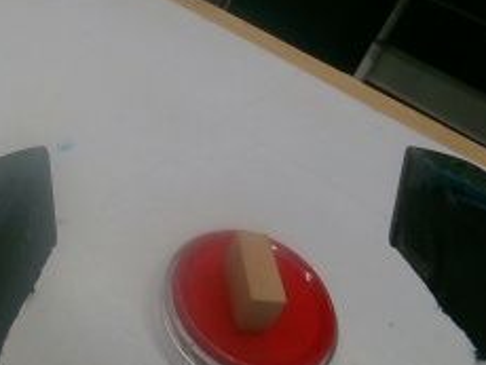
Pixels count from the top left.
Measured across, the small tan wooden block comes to 0.9 inches.
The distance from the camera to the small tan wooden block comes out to 6.8 inches.
